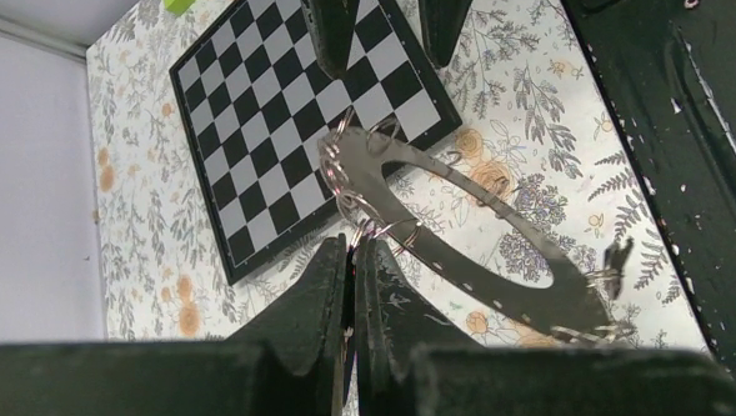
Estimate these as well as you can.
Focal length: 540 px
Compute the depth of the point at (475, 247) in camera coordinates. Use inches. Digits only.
18.1

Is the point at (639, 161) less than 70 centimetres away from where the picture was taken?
Yep.

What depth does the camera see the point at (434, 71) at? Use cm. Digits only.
47.8

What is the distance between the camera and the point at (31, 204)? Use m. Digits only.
0.774

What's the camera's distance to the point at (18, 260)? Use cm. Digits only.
73.5

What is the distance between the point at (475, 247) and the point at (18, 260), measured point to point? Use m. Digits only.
0.635

